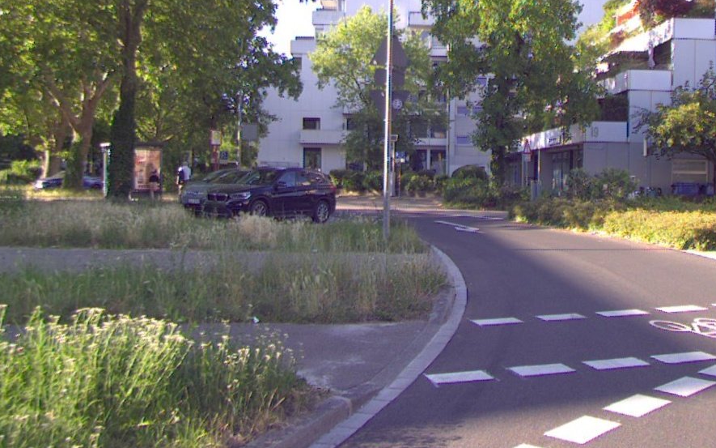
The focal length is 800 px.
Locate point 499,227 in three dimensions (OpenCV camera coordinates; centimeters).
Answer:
(381, 8, 2121)

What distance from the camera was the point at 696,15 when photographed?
41.4 metres

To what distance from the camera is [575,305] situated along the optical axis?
8.89 m

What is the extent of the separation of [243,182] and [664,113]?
79.9 feet

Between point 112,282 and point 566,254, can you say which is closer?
point 112,282

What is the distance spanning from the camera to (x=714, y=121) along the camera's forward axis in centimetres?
3509

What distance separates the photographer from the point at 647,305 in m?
8.78

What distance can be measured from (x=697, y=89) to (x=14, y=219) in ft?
104

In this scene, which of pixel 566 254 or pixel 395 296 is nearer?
pixel 395 296

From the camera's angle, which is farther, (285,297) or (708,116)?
(708,116)

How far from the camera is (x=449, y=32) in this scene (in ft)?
125

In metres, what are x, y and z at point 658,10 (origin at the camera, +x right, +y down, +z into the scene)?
(16.79, -11.43, 43.02)

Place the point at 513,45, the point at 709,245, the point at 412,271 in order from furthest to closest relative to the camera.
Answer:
the point at 513,45 → the point at 709,245 → the point at 412,271

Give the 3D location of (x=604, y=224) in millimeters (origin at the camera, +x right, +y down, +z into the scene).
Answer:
(6208, 11, 19794)

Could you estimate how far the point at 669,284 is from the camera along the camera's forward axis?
10162 mm

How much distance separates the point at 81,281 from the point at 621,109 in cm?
3850

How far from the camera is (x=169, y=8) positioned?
2824 cm

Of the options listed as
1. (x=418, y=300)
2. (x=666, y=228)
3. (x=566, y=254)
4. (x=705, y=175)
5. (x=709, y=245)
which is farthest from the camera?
(x=705, y=175)

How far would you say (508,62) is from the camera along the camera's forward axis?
121 feet

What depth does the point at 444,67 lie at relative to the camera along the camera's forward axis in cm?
3925

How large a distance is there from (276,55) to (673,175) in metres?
29.5

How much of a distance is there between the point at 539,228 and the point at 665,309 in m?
12.4

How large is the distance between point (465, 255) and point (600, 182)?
35.5 ft
